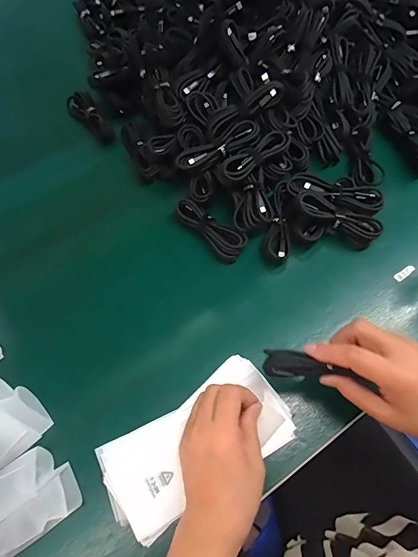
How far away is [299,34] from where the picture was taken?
527 millimetres

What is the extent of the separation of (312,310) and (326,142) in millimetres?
237

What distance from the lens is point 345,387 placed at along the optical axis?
32.5 centimetres

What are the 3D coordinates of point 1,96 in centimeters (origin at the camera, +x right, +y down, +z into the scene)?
(-38.9, -34.1, 68.9)

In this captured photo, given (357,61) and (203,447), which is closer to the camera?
(203,447)

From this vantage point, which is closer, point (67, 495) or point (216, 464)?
point (216, 464)

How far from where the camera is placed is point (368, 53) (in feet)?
1.720

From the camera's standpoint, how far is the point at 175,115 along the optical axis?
1.614 ft

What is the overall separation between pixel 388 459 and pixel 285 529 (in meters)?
0.165

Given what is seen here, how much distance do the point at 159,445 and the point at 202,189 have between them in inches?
11.98

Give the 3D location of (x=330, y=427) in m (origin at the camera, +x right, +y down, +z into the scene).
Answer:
(0.124, 0.152, 0.374)

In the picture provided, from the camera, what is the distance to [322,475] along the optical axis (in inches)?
20.12

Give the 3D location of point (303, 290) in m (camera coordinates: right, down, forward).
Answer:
(0.115, 0.015, 0.448)

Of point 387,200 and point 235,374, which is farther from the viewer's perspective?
point 387,200

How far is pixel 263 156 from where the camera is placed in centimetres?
45.2

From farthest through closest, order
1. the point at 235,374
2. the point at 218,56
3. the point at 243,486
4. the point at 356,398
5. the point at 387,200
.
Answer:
the point at 218,56 → the point at 387,200 → the point at 235,374 → the point at 356,398 → the point at 243,486

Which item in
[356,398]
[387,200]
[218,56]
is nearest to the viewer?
[356,398]

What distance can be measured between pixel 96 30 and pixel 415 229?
2.009 ft

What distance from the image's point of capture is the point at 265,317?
1.504 feet

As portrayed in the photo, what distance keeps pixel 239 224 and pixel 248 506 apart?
0.961 ft

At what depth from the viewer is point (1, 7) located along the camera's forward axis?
672 mm

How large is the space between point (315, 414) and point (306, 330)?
9.5 cm

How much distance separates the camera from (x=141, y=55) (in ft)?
1.799
